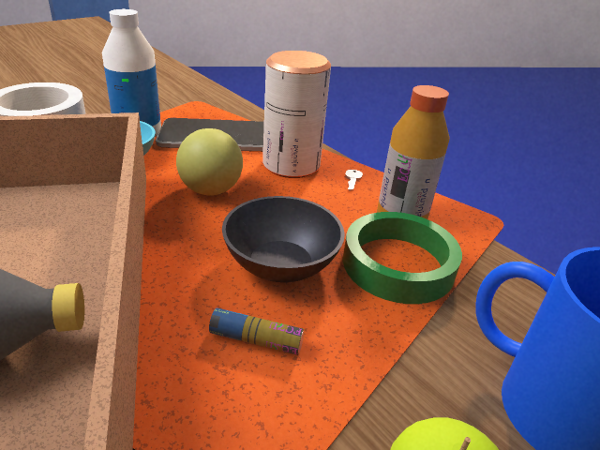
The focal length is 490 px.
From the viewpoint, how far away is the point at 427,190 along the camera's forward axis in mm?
458

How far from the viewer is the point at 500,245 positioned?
47.5 centimetres

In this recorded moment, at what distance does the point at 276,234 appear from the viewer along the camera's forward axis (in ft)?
1.46

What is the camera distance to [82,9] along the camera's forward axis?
1786mm

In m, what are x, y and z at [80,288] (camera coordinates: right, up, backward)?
(-0.145, -0.042, -0.320)

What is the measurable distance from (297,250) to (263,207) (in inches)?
1.94

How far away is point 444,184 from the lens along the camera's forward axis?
2.33 meters

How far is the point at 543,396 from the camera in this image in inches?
11.37

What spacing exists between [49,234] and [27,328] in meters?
0.15

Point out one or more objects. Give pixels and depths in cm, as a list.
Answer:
- key [352,178]: 55.0 cm
- bottle [416,155]: 43.5 cm
- battery [256,331]: 33.9 cm
- bowl [282,237]: 44.5 cm

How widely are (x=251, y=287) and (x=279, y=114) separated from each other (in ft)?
0.64

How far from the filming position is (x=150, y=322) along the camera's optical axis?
35.8cm

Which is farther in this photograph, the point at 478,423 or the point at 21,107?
the point at 21,107

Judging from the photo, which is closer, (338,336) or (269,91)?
(338,336)

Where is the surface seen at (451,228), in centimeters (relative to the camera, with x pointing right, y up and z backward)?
(14.7, -0.3, -48.9)

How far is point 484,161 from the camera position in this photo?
8.381ft

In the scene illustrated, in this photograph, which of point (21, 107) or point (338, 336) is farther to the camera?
point (21, 107)

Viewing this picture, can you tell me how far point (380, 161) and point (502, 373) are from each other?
218.2 centimetres
